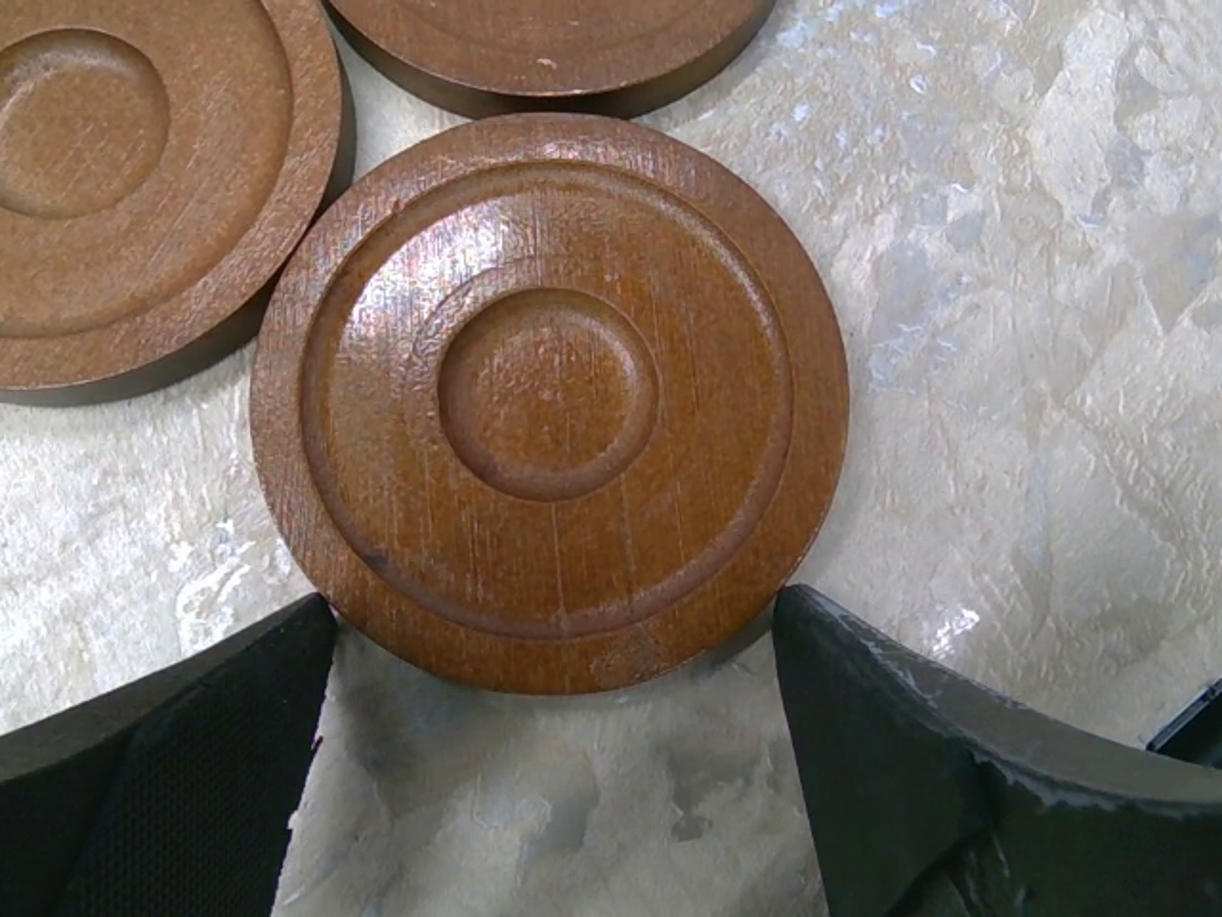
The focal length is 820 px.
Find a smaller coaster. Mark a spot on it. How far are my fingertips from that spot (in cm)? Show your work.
Where the fingertips would meet: pixel (559, 605), depth ≈ 14.8 cm
Smaller coaster: pixel (485, 56), depth ≈ 16.3 cm
Ahead = object depth - fingertip depth = 16.3 - 14.8 = 1.5 cm
Right of the fingertips ≈ -1.6 cm
Down from the fingertips ≈ -10.7 cm
Straight-line distance = sqrt(ahead^2 + right^2 + down^2) = sqrt(1.5^2 + (-1.6)^2 + (-10.7)^2) = 10.9 cm
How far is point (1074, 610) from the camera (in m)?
0.16
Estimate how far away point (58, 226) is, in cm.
15.4
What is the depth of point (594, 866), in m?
0.15
